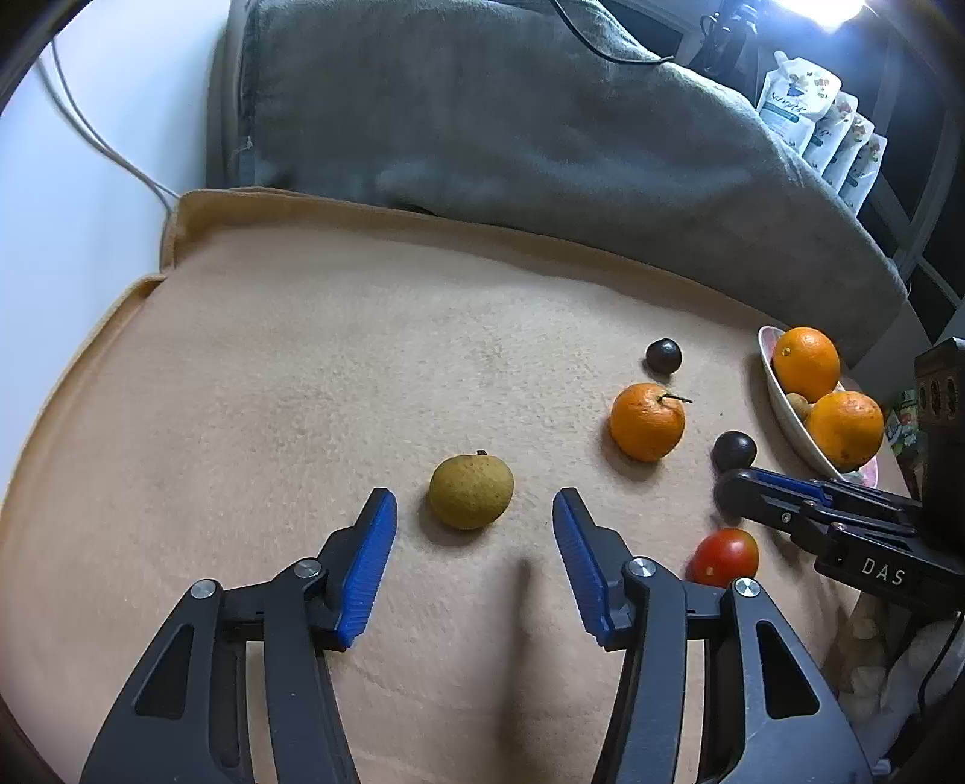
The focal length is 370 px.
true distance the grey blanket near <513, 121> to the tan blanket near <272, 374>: 20.6 cm.
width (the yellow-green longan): 2.8 cm.
